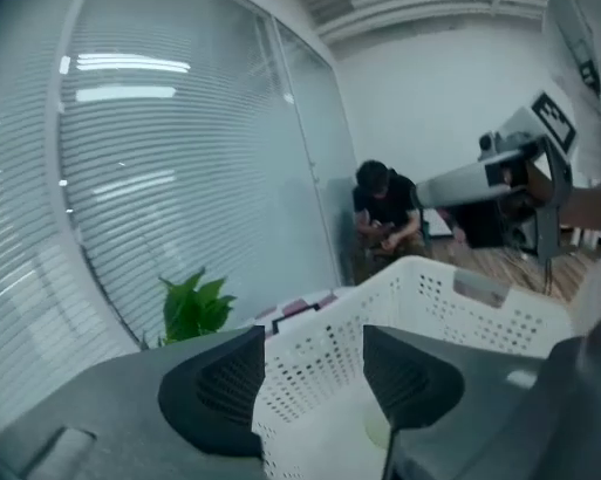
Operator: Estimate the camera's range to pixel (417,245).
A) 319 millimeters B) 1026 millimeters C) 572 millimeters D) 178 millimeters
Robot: B
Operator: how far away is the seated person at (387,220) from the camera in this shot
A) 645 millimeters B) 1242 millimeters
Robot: B
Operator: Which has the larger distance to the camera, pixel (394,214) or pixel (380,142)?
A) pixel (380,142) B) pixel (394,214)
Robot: A
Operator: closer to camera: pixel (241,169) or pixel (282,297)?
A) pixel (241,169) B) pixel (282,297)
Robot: A
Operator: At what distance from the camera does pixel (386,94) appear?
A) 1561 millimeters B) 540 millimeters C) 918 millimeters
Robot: A
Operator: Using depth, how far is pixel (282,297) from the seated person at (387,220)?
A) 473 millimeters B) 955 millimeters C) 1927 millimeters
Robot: B
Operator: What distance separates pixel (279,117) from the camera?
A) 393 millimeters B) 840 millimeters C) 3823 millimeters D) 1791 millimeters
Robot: B
